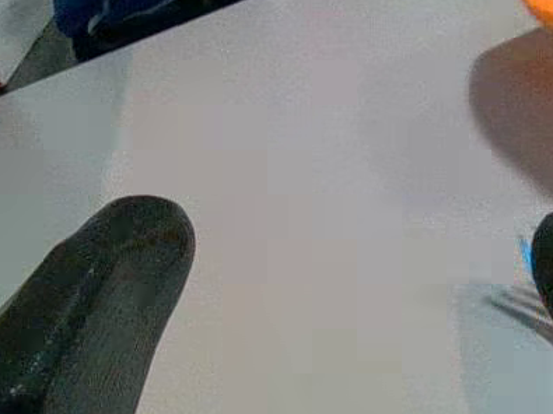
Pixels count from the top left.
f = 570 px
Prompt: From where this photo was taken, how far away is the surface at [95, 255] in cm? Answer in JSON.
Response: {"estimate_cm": 7.7}

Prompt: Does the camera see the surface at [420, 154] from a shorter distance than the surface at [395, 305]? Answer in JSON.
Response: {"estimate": false}

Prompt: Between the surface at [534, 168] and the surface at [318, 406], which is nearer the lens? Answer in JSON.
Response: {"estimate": "surface at [318, 406]"}

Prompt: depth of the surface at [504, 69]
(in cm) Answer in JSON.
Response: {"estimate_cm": 33.5}

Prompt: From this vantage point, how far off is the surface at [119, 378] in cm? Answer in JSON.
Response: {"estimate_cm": 7.8}

